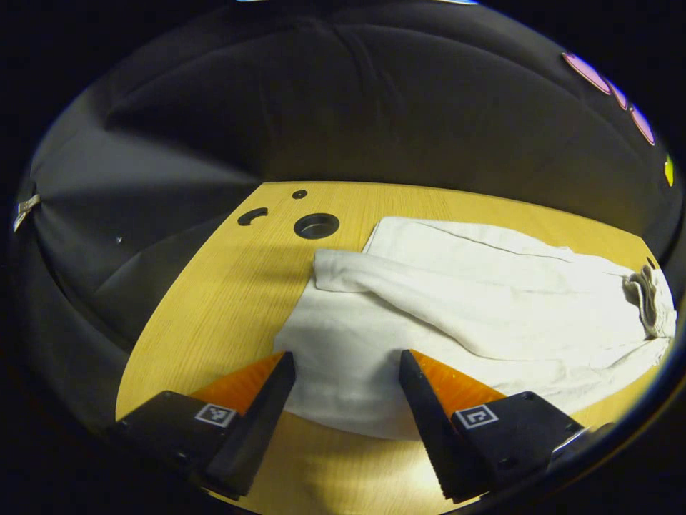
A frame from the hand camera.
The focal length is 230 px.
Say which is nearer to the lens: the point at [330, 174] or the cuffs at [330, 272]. the cuffs at [330, 272]
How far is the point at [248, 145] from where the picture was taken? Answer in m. 0.285 metres
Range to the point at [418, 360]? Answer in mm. 122 millimetres
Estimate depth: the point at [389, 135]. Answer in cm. 25.8 centimetres
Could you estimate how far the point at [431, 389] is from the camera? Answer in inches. 3.6 inches
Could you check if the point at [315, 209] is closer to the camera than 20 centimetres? no
